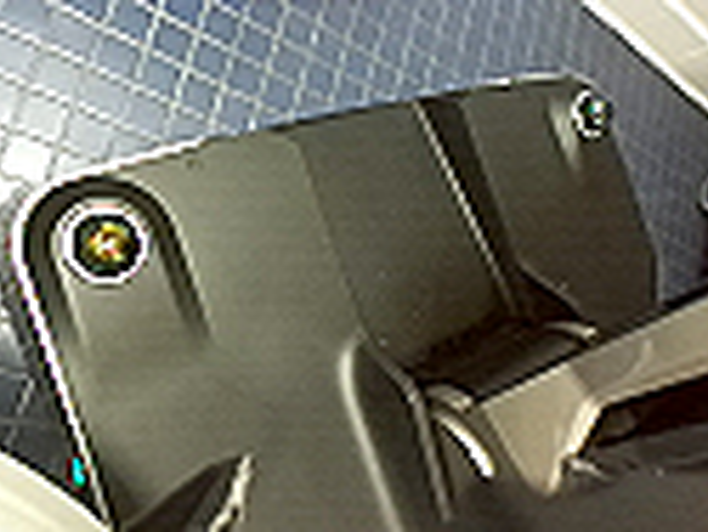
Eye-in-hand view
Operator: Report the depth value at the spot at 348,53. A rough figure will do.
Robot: 75 cm or so.
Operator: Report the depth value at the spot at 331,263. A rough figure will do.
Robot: 42 cm or so.
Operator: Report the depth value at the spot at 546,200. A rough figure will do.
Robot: 55 cm or so.
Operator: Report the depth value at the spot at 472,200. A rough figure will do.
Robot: 54 cm or so.
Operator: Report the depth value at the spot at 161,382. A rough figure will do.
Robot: 34 cm or so.
